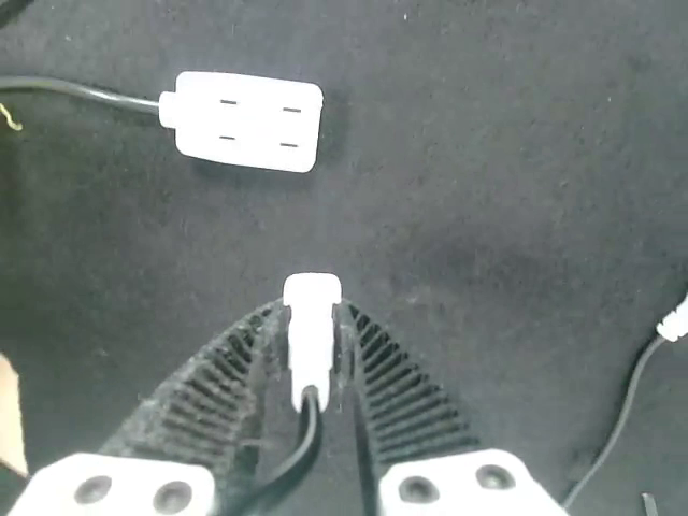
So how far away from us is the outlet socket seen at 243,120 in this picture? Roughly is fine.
17 centimetres
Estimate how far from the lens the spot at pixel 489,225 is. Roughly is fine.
20 centimetres
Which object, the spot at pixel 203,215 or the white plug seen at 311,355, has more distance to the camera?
the spot at pixel 203,215
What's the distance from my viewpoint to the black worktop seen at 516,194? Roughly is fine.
19 centimetres
